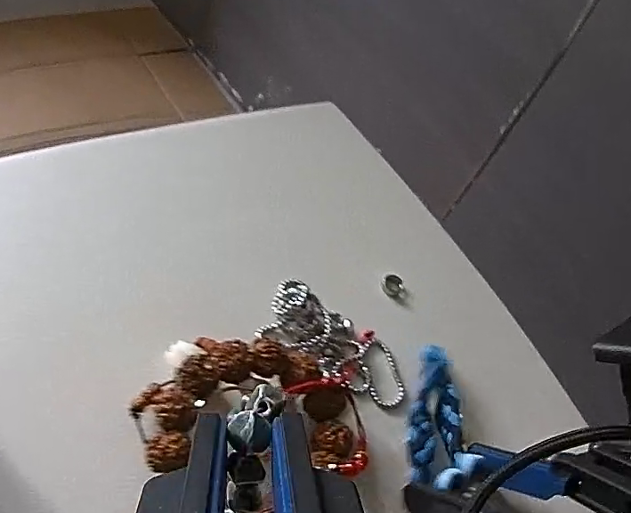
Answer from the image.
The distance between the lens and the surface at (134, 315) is 24cm.
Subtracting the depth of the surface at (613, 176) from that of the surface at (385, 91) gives 24cm.
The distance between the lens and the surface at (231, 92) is 112cm.
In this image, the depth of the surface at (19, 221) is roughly 25cm.
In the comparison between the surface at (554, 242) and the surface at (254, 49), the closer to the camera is the surface at (554, 242).
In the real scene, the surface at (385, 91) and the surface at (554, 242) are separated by 34cm, point to point.
